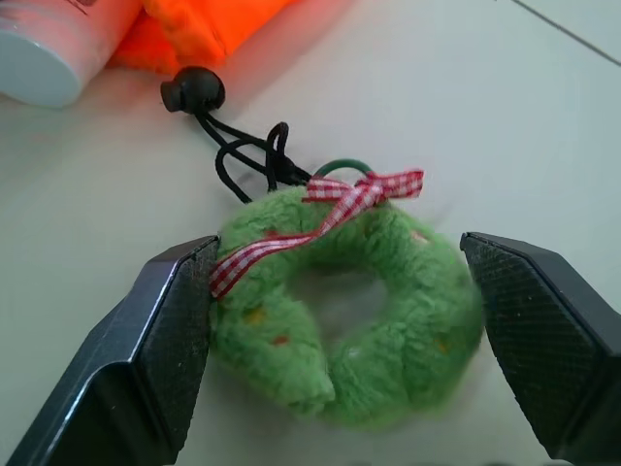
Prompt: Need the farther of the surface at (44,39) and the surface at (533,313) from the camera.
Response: the surface at (44,39)

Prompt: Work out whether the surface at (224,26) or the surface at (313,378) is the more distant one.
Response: the surface at (224,26)

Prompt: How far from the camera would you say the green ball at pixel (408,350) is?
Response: about 84 mm

